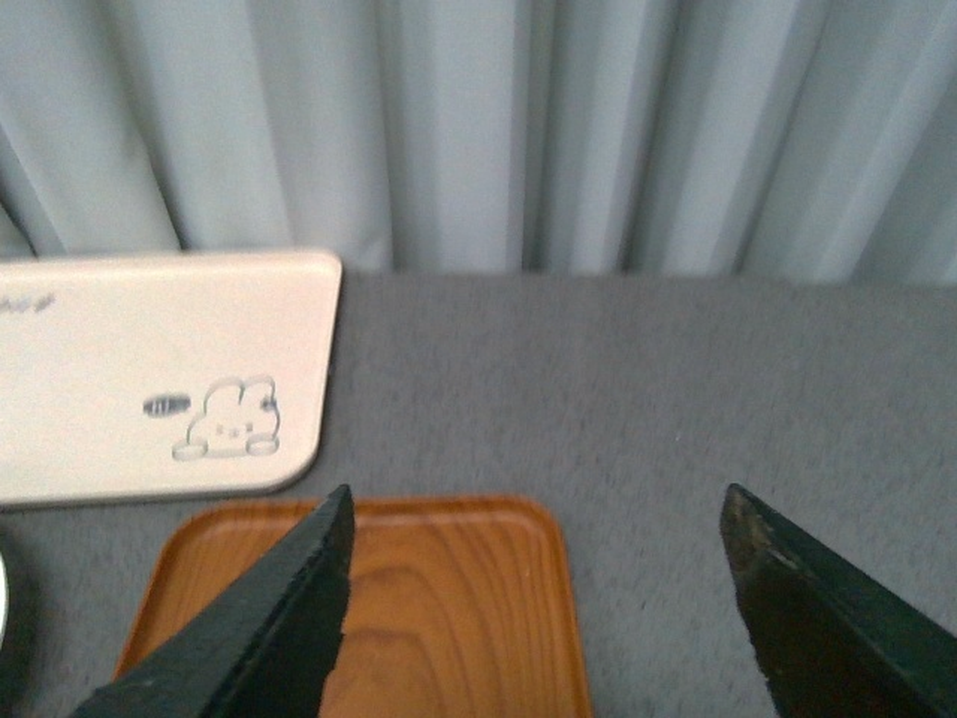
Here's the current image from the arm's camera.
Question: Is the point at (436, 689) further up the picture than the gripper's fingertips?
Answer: No.

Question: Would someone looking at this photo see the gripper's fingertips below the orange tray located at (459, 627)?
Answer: No.

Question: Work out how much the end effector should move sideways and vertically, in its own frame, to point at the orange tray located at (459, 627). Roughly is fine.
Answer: Go 2 cm to the left and 20 cm down.

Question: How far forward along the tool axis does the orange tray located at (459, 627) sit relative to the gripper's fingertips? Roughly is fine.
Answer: The orange tray located at (459, 627): 12 cm.

